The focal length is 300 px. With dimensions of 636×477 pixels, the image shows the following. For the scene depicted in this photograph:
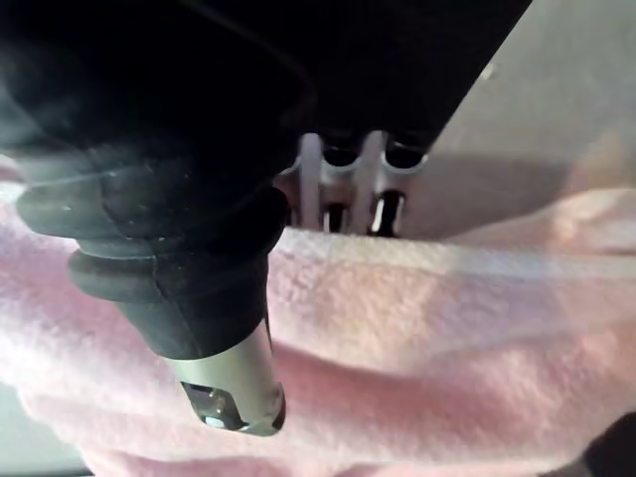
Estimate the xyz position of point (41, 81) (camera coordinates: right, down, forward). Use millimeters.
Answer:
(-32, -20, 35)

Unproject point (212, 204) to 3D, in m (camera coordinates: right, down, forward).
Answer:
(-0.019, -0.009, 0.057)

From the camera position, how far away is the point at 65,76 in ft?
0.117

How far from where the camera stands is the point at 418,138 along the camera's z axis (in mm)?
101

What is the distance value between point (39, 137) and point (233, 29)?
31mm

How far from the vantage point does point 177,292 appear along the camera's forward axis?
6.2 centimetres

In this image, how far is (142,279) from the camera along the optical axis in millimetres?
60

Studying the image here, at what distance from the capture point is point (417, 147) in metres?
0.114

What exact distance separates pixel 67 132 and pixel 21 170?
0.042 ft

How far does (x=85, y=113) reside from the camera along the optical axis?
0.131ft

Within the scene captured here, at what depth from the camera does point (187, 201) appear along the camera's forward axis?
54mm

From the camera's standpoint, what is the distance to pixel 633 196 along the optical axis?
15.8cm

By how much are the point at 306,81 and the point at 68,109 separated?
0.036 metres

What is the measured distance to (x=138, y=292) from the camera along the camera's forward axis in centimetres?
6.1

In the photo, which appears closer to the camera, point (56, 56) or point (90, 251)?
point (56, 56)

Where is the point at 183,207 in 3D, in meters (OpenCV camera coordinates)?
(-0.023, -0.008, 0.055)

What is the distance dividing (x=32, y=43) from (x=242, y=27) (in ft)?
0.080

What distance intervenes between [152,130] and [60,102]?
0.43 inches

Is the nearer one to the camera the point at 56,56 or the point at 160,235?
the point at 56,56
